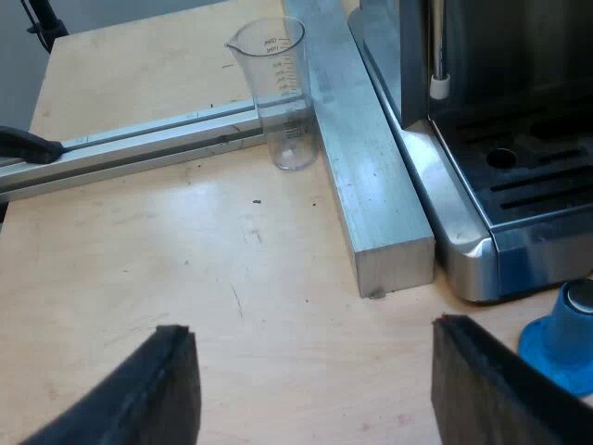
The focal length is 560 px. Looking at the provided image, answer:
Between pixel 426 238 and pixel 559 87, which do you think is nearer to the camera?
pixel 426 238

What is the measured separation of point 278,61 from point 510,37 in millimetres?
156

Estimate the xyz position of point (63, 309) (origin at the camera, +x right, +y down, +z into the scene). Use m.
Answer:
(-0.178, 0.054, 0.420)

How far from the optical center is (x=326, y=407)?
1.114ft

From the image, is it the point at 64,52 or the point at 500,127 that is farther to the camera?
the point at 64,52

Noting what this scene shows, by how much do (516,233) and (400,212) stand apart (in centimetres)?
7.0

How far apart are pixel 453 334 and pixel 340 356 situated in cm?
26.1

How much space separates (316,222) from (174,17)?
15.33 inches

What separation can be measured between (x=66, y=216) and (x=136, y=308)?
13.1 cm

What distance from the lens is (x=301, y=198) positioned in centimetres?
45.5

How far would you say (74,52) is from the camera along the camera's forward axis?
0.665m

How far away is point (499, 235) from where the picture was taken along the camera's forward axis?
1.090 feet

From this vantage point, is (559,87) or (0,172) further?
(0,172)

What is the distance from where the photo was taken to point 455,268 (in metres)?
0.346

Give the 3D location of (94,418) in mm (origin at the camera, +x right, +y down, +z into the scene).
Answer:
(-28, 24, 76)

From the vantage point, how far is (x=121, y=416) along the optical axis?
0.252ft

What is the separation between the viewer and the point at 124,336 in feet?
1.298

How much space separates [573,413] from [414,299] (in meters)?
0.304

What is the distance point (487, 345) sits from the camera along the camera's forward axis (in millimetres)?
99

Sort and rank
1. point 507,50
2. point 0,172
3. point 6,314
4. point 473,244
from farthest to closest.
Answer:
point 0,172 → point 6,314 → point 507,50 → point 473,244

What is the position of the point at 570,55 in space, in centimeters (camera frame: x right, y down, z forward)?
(18.3, -12.5, 39.0)

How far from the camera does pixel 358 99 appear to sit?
0.444 meters

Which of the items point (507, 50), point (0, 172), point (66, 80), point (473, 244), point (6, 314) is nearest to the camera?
point (473, 244)
